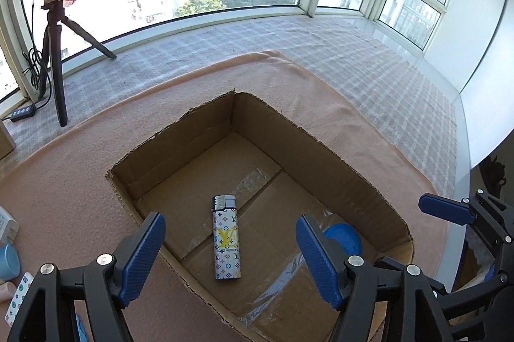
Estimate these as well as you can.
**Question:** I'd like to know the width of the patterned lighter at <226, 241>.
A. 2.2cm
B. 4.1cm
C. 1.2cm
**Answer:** A. 2.2cm

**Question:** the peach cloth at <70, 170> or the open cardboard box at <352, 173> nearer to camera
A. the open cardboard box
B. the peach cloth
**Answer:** A. the open cardboard box

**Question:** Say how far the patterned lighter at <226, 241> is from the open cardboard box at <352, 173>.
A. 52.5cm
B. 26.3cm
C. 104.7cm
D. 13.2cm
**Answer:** D. 13.2cm

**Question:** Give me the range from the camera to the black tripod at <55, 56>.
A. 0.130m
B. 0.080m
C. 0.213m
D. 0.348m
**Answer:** C. 0.213m

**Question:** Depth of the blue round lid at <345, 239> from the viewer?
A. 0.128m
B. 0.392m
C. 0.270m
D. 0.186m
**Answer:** D. 0.186m

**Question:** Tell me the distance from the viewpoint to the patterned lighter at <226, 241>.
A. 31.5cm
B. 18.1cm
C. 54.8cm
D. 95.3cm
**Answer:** B. 18.1cm

